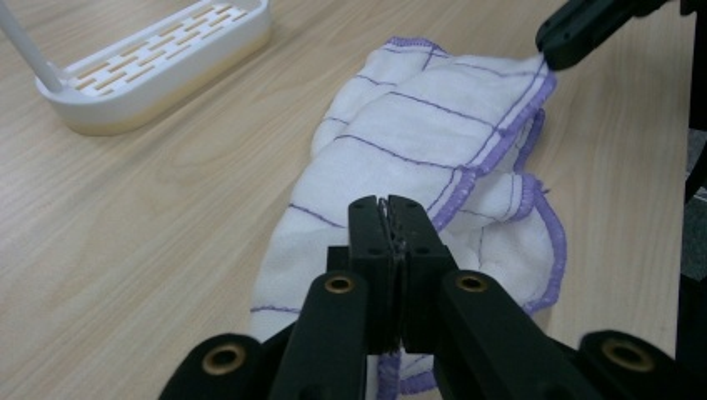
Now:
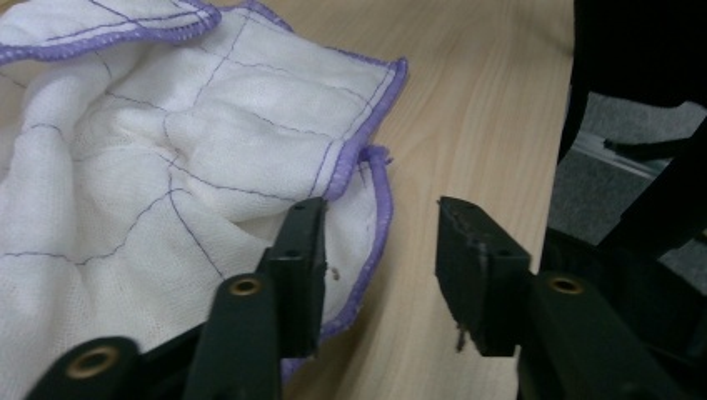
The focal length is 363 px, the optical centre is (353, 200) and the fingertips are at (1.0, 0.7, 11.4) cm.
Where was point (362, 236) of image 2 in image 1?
[542, 247]
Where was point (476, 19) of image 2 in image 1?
[592, 69]
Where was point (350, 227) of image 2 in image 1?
[531, 239]
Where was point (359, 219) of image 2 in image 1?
[536, 233]
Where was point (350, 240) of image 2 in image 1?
[534, 249]
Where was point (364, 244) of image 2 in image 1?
[545, 253]
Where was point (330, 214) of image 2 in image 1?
[511, 228]
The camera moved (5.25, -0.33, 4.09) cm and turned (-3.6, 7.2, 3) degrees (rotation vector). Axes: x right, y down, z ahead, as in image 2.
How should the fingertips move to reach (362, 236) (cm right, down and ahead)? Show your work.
Same point in image 1: (542, 247)
Lens distortion: small
Corrected for the turn = (542, 247) rotated by (3.6, -7.2, -3) degrees = (488, 214)
Parallax in x = 488 - 362 = 126 px
Pixels from centre = 488 - 353 = 135 px
Depth = (focal length · move right - pixels from centre · move ahead) / parallax = (363 · 5.25 - 135 · 4.09) / 126 = (1905.75 - 552.15) / 126 = 1353.6 / 126 = 10.7 cm
Right of the camera = (x - centre x) · depth / focal length = (362 - 353) · 10.7 / 363 = 0.3 cm
Down from the camera = (y - centre y) · depth / focal length = (236 - 200) · 10.7 / 363 = 1.1 cm
Offset = (right, down, depth) - fingertips = (0.3, 1.1, 10.7) - (1.0, 0.7, 11.4) = (-0.7, 0.4, -0.7) cm
Would closing now pinch that exact spot? yes
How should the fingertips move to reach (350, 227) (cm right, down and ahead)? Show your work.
Same point in image 1: (531, 239)
Lens distortion: small
Corrected for the turn = (531, 239) rotated by (3.6, -7.2, -3) degrees = (478, 207)
Parallax in x = 478 - 350 = 128 px
Pixels from centre = 478 - 353 = 125 px
Depth = (focal length · move right - pixels from centre · move ahead) / parallax = (363 · 5.25 - 125 · 4.09) / 128 = (1905.75 - 511.25) / 128 = 1394.5 / 128 = 10.9 cm
Right of the camera = (x - centre x) · depth / focal length = (350 - 353) · 10.9 / 363 = -0.1 cm
Down from the camera = (y - centre y) · depth / focal length = (227 - 200) · 10.9 / 363 = 0.8 cm
Offset = (right, down, depth) - fingertips = (-0.1, 0.8, 10.9) - (1.0, 0.7, 11.4) = (-1.1, 0.1, -0.5) cm
Would closing now pinch that exact spot? yes
